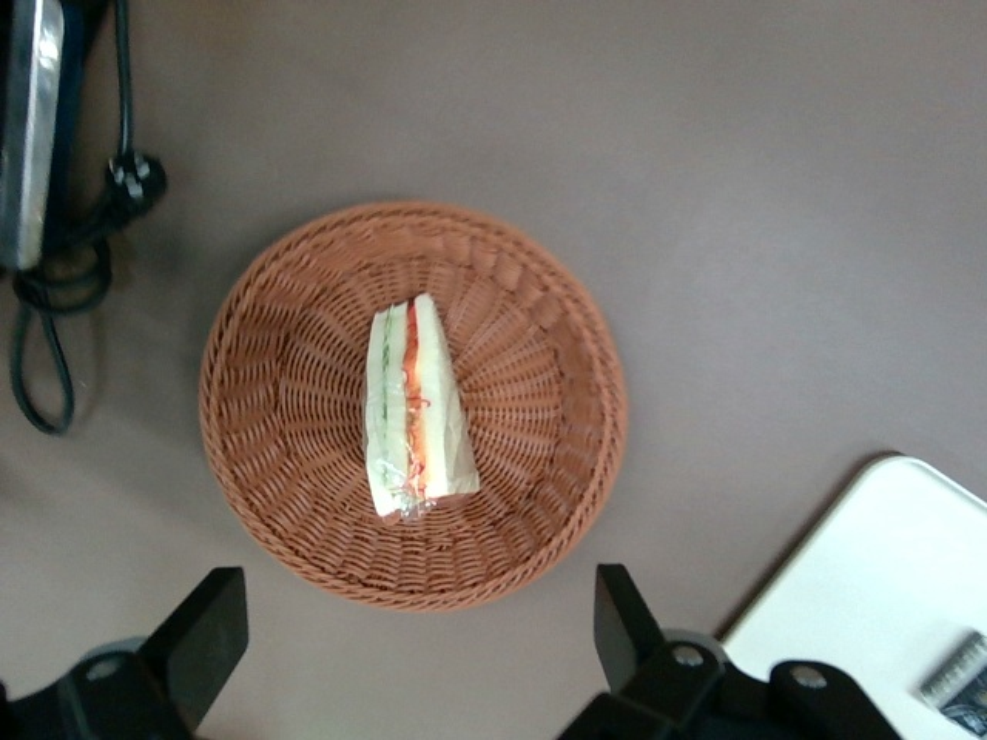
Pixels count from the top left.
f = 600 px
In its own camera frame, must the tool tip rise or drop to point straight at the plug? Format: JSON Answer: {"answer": "up"}
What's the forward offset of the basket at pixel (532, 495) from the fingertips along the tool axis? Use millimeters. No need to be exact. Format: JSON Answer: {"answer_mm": 290}
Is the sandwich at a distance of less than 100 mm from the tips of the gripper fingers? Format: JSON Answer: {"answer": false}
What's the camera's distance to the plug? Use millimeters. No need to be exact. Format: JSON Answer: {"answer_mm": 403}
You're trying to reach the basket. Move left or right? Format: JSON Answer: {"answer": "right"}
